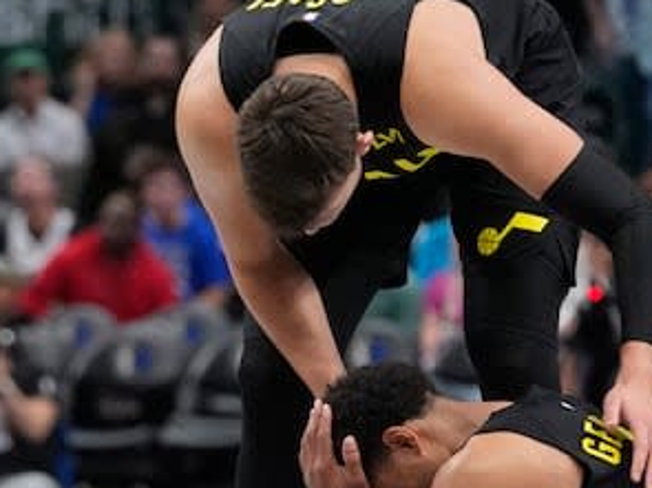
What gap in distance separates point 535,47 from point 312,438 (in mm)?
1164

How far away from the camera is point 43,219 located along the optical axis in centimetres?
2366

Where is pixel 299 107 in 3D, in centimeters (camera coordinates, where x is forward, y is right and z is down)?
(787, -4, -21)

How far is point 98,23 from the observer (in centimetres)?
2622

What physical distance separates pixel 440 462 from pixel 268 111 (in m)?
0.63

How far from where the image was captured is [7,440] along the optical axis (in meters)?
20.9

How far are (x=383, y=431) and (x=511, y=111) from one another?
1.82 feet

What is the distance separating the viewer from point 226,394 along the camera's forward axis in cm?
2101

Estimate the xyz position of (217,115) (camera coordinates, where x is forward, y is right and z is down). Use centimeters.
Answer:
(863, -18, -22)

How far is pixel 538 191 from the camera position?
8193 mm

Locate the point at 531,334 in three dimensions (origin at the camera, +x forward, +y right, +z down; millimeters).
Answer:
(9164, 372, 164)

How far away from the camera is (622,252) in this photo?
8.13 meters

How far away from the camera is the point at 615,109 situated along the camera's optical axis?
80.4 ft

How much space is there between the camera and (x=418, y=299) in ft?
71.4

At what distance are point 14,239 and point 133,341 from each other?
7.55ft

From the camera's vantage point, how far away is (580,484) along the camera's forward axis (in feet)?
26.1

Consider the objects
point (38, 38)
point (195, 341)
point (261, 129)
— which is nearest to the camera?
point (261, 129)

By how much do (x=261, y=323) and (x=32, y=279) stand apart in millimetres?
14436

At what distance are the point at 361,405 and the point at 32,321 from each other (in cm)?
1476

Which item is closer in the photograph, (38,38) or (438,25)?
(438,25)

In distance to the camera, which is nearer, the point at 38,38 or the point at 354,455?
the point at 354,455

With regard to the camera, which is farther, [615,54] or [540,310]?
[615,54]

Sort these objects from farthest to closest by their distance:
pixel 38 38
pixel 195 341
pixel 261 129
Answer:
pixel 38 38 > pixel 195 341 > pixel 261 129
